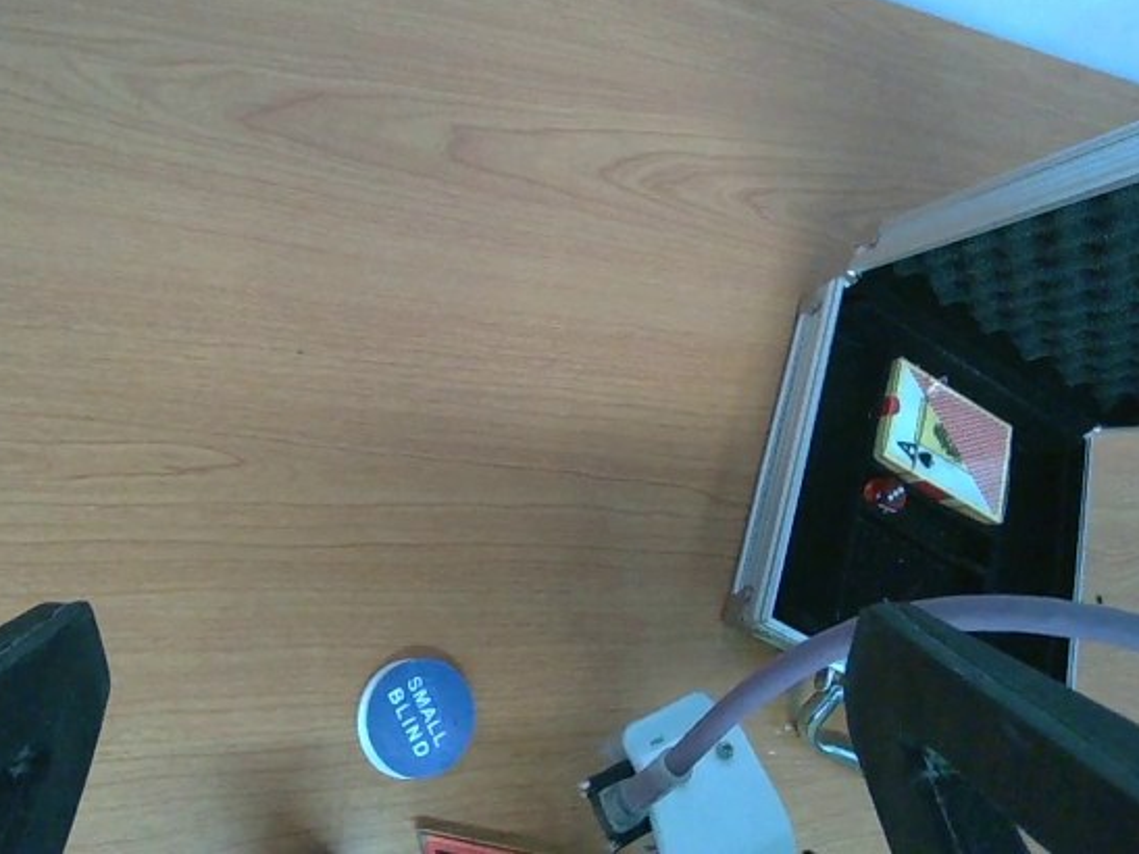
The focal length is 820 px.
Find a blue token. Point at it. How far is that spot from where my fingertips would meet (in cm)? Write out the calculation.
Where the fingertips would meet: pixel (474, 651), depth ~ 9.5 cm
Blue token: pixel (419, 709), depth ~ 33.9 cm
Forward = object depth - fingertip depth = 33.9 - 9.5 = 24.4 cm
Right of the fingertips ~ -2.1 cm
Down from the fingertips ~ 11.2 cm
Total distance = sqrt(forward**2 + right**2 + down**2) = sqrt(24.4**2 + (-2.1)**2 + 11.2**2) = 26.9 cm
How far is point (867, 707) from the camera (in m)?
0.091
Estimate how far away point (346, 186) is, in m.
0.403
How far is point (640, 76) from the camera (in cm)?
49.7
